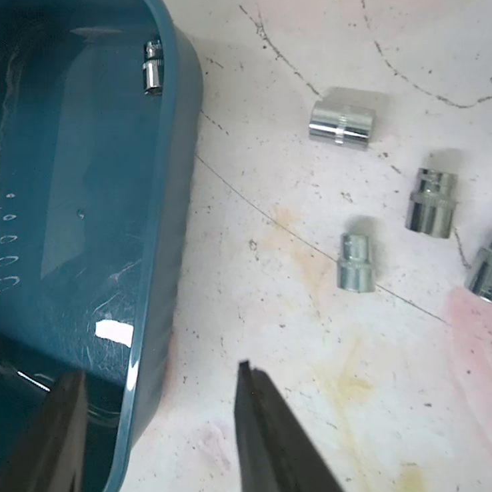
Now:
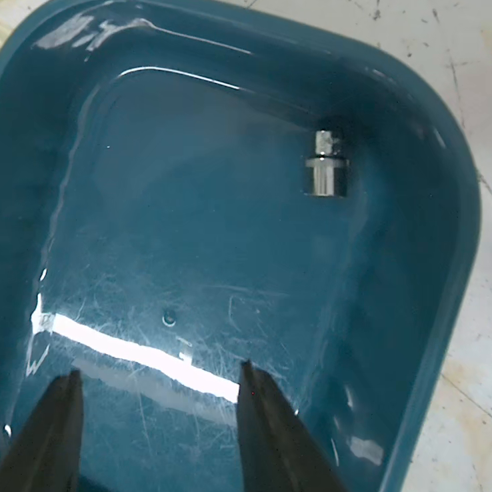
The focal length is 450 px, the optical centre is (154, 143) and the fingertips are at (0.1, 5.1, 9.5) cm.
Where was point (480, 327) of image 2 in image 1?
[296, 175]
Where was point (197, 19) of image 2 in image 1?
out of view
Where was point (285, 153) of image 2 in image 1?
[133, 65]
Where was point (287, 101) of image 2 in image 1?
[130, 28]
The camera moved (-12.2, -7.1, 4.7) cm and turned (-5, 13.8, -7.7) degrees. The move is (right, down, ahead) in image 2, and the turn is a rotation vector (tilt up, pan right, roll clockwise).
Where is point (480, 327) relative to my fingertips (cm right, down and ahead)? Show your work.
Same point in image 1: (296, 175)
Lens distortion: small
Without the rotation = (296, 175) rotated by (5, -13.8, 7.7) degrees = (180, 146)
Parallax in x = 180 - 480 = -300 px
Pixels from centre = 180 - 154 = 26 px
Depth = (focal length * move right - pixels from centre * move ahead) / parallax = (450 * (-12.2) - 26 * 4.7) / (-300) = (-5490 - 122.2) / (-300) = -5612.2 / (-300) = 18.7 cm
Right of the camera: about 13.6 cm
Down from the camera: about 7.2 cm
From the fingertips = (right, down, depth) - fingertips = (13.6, 7.2, 18.7) - (0.1, 5.1, 9.5) = (13.5, 2.1, 9.2) cm
Between the fingers? no
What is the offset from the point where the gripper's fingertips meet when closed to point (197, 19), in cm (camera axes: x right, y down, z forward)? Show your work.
Same point in image 1: out of view, so can't triangulate
Depth by eye: about 15.0 cm
Right of the camera: about 1.5 cm
Down from the camera: about -3.9 cm
From the fingertips = (right, down, depth) - fingertips = (1.5, -3.9, 15.0) - (0.1, 5.1, 9.5) = (1.4, -9.0, 5.5) cm
Between the fingers? no
